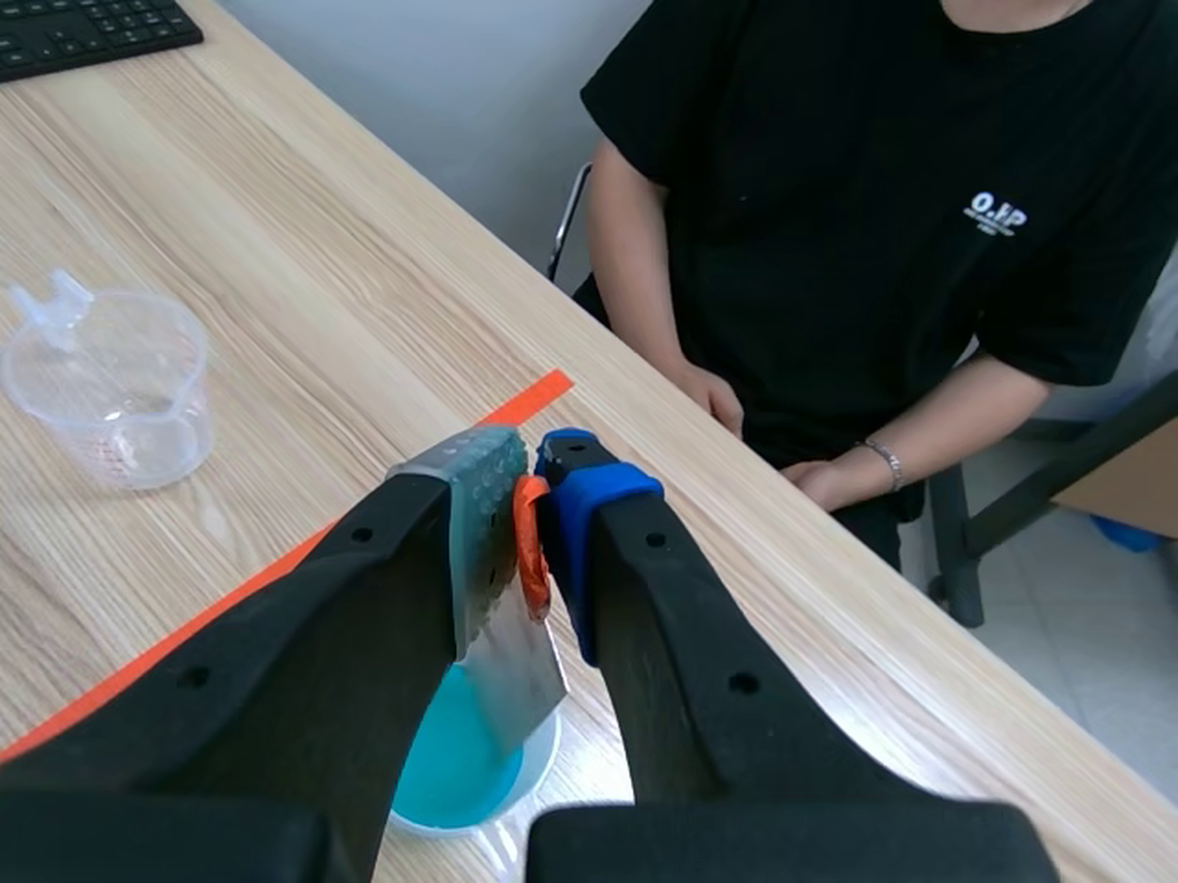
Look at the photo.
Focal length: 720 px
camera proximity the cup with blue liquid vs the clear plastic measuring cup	The cup with blue liquid.
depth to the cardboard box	109.1 centimetres.
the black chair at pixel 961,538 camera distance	137.4 centimetres.
